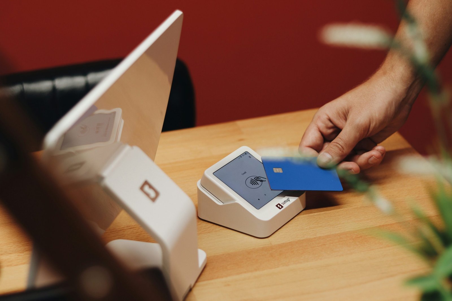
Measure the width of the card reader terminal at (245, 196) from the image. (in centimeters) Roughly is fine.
8

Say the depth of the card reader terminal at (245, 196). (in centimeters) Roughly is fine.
56

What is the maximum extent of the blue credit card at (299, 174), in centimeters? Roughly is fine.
8

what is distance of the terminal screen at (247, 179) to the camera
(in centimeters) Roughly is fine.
58

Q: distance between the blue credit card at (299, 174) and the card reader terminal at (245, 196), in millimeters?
69

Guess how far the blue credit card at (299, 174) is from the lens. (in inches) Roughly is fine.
23

